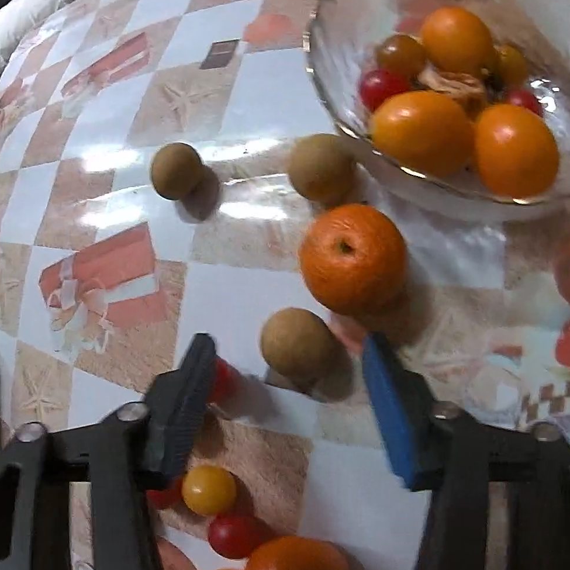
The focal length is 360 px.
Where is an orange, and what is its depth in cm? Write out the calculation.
Location: (353, 258)
Edges: (335, 207), (373, 314)
Apparent span = sqrt((373 - 335)^2 + (314 - 207)^2) = 114 px
Real span ≈ 3.7 cm
Depth = focal length * real span / apparent span = 360 * 3.7 / 114 = 11.7 cm
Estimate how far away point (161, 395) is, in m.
0.08
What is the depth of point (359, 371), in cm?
12.6
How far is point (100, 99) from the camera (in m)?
0.22
